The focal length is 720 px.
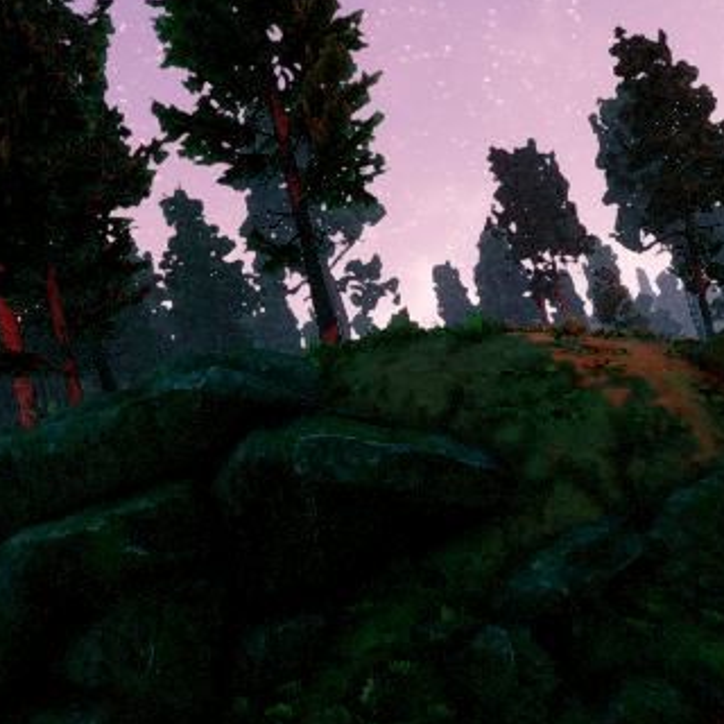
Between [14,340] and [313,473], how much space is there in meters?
34.6

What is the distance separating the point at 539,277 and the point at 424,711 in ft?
235

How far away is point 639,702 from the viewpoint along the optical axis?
20.3 feet

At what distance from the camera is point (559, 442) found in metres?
9.40

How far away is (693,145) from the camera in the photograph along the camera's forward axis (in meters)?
40.1

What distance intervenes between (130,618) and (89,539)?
104 cm

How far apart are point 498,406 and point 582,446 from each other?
144 centimetres

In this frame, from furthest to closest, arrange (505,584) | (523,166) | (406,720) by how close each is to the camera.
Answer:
(523,166) → (505,584) → (406,720)

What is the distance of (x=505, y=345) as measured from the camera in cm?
1219

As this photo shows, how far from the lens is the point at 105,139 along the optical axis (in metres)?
43.5

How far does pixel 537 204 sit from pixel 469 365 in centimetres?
6603

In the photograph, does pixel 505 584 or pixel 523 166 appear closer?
pixel 505 584

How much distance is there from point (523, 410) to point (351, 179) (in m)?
9.16

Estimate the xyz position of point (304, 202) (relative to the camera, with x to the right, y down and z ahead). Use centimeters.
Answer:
(-117, -367, 1765)

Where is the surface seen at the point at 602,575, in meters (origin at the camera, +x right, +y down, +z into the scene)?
(2.68, 2.36, 7.52)

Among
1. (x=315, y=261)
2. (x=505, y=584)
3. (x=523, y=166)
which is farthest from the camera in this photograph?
(x=523, y=166)

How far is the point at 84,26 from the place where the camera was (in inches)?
1655

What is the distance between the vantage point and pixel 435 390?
10.9 m

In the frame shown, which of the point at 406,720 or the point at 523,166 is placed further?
the point at 523,166

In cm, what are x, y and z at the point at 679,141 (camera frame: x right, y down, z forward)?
(1795, -1234, 3893)

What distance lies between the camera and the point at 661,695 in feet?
20.6

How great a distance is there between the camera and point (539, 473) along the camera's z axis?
8974 millimetres

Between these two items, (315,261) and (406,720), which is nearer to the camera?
(406,720)
